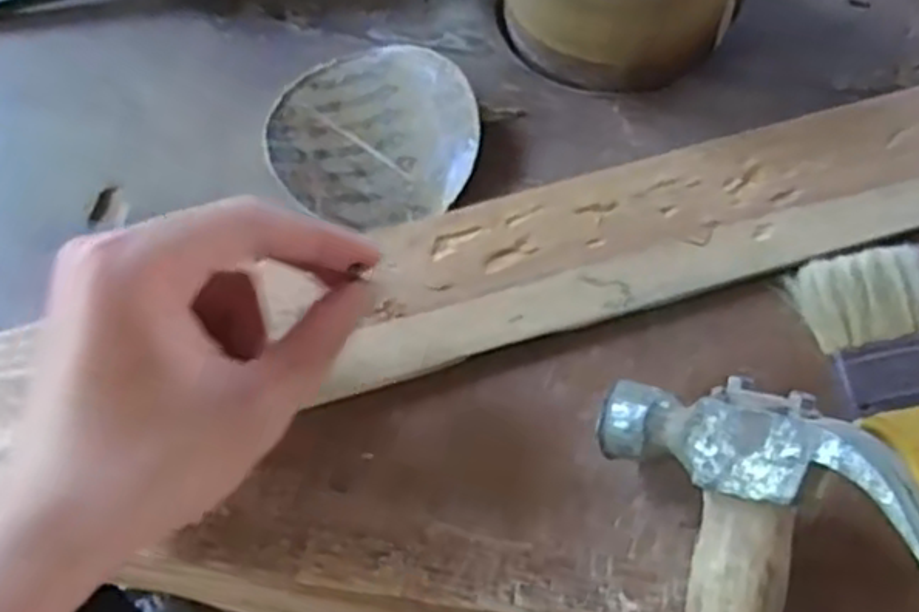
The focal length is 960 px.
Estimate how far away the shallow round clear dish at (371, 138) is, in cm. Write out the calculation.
Opposite edges: (263, 138), (480, 138)
Physical span ≈ 9.2 cm
Span in pixels = 480 − 263 = 217 px
Depth = focal length × physical span ÷ span in pixels = 960 × 9.2 ÷ 217 = 40.7 cm
